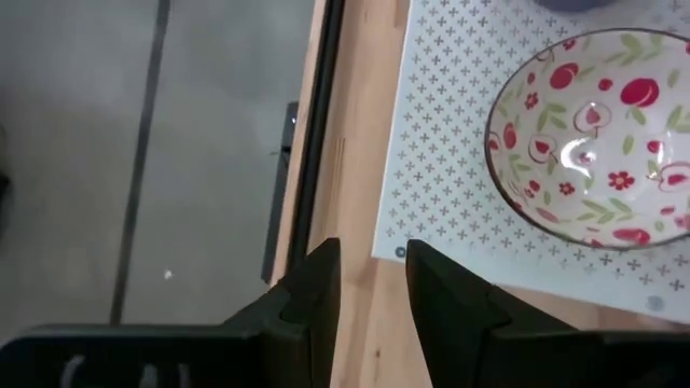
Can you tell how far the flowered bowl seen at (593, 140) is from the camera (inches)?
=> Around 8.8 inches.
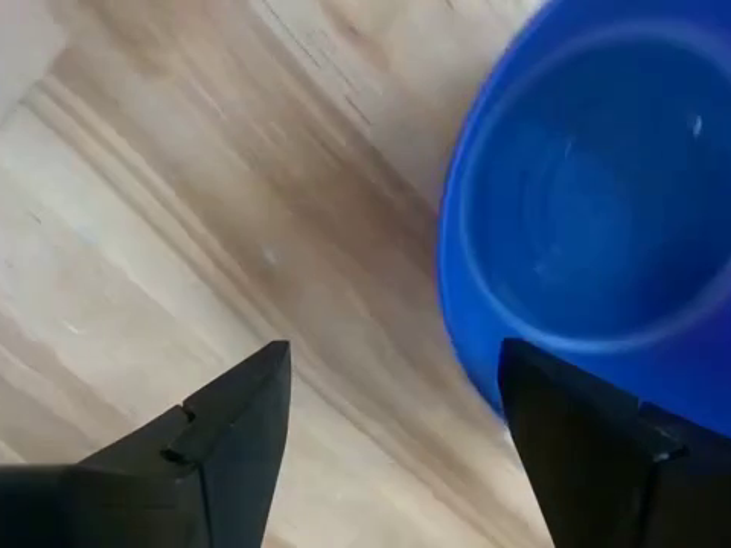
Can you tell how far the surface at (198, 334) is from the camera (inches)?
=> Around 5.8 inches.
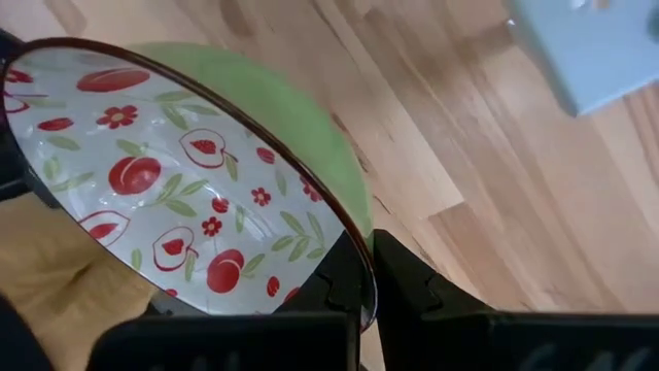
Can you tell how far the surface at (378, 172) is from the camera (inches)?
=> Around 10.1 inches.
